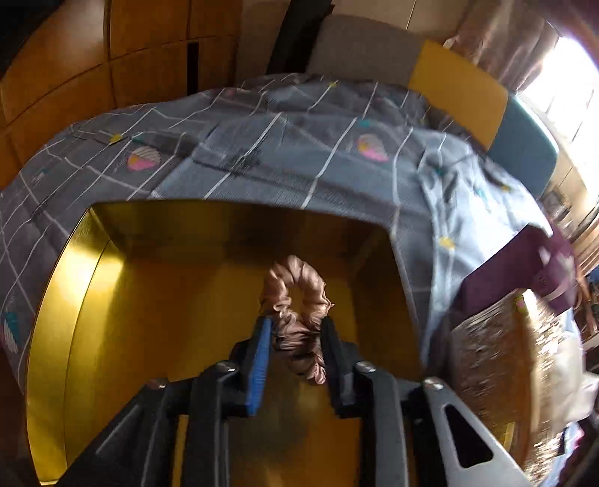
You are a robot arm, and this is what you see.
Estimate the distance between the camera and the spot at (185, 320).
Approximately 16.5 centimeters.
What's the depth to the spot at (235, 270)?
Approximately 19.6 centimeters.
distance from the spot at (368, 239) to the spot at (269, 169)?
Approximately 16.2 centimeters.
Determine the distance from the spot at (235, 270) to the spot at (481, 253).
Approximately 35.0 centimeters.
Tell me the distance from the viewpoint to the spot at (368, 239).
Approximately 19.0 centimeters.
